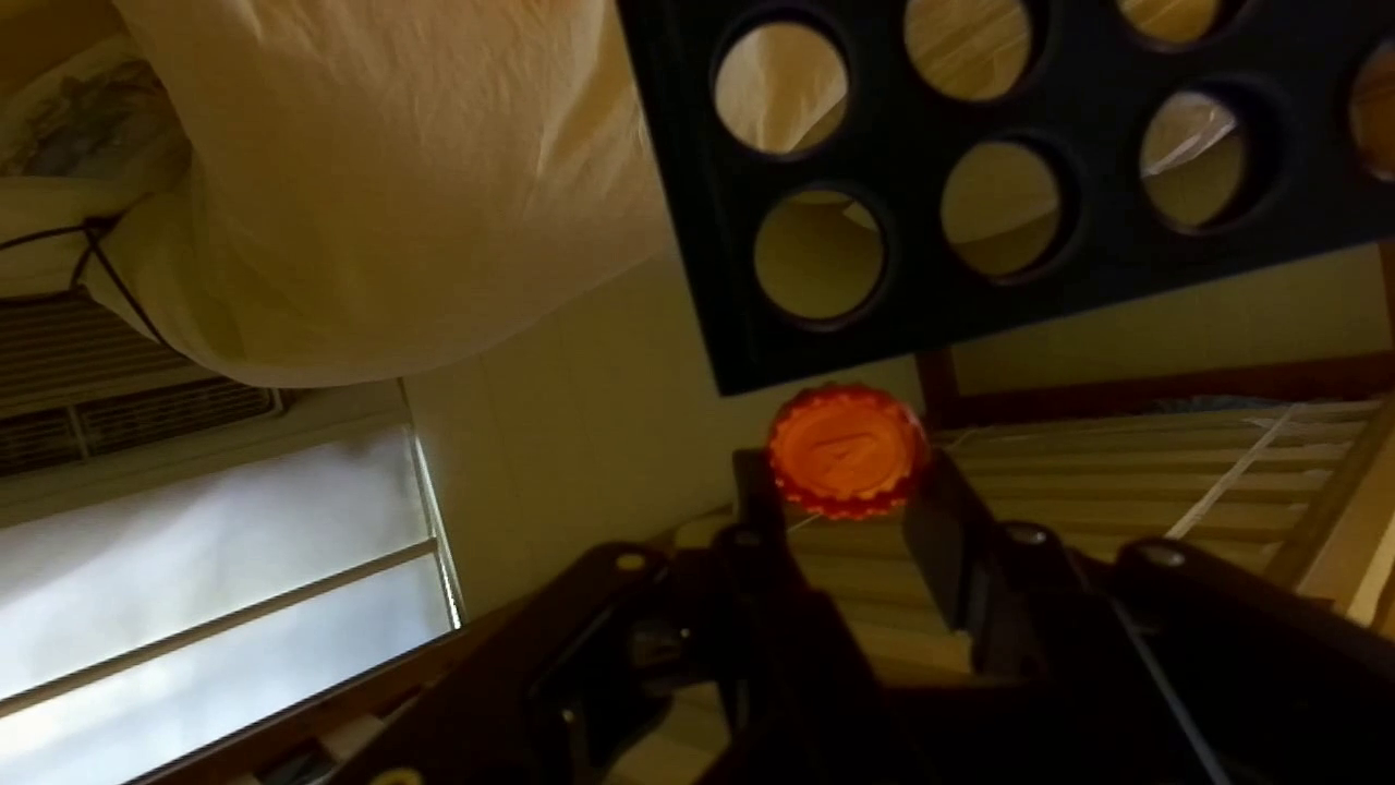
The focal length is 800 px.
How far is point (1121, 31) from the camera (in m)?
0.14
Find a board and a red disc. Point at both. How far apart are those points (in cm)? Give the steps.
Board: at (895, 143), depth ~ 14.2 cm
Red disc: at (844, 451), depth ~ 15.8 cm
Gap across the image ~ 5.6 cm
Depth gap = 15.8 - 14.2 = 1.6 cm
Total distance = sqrt(gap across the image**2 + depth gap**2) = sqrt(5.6**2 + 1.6**2) = 5.8 cm
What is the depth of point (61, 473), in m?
1.00
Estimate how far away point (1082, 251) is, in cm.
14.2
